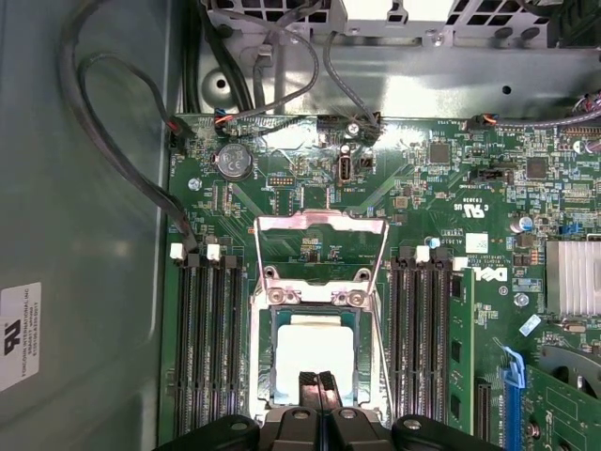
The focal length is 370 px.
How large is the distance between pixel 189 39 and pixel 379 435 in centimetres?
24.8

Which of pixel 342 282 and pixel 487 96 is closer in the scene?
pixel 342 282

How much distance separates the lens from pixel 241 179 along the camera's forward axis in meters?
0.221

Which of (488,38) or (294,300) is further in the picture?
(488,38)

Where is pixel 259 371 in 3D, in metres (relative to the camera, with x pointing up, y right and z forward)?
(-0.082, -0.024, 0.214)

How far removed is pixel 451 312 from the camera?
0.682ft

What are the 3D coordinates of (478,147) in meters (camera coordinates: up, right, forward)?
(0.050, 0.106, 0.221)

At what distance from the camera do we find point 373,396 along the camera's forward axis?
0.211 m

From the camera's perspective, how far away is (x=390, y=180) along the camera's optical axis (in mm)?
220

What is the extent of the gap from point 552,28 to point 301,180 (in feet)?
0.477

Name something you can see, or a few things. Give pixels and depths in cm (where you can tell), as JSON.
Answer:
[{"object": "cpu cover", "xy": [319, 223]}, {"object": "green motherboard", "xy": [423, 179], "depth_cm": 22.0}]

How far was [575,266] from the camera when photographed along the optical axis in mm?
206

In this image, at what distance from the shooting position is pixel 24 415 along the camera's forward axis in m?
0.116

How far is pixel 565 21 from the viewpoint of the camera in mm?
169

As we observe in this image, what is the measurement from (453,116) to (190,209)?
17.4cm

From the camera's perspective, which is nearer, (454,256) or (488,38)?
(454,256)

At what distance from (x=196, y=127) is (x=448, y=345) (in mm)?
195

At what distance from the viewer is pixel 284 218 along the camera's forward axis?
0.166m
